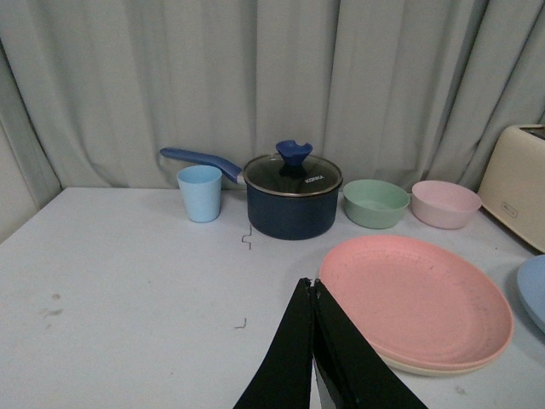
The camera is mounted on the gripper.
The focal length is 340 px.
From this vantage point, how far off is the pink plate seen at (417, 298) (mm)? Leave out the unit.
442
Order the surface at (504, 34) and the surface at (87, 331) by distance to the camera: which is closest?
surface at (87, 331)
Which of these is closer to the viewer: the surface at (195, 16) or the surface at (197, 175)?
surface at (195, 16)
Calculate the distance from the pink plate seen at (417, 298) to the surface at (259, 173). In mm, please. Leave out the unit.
301
